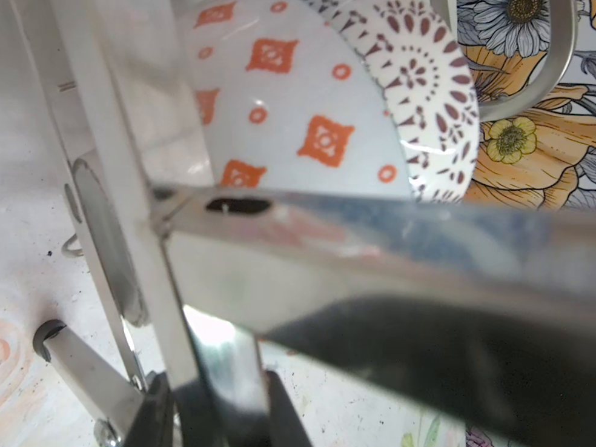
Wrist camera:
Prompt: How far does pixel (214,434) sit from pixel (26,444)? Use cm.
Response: 16.5 cm.

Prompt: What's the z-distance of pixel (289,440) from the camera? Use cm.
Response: 8.0 cm.

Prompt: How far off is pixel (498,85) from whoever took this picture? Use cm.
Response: 62.3 cm.

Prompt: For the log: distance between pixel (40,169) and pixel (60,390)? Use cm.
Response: 9.9 cm.

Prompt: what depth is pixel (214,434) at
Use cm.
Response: 7.1 cm.

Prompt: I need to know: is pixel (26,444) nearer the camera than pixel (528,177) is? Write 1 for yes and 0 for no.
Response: 1

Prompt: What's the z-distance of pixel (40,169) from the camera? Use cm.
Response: 16.8 cm.

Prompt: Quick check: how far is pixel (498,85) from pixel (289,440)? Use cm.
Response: 64.8 cm.

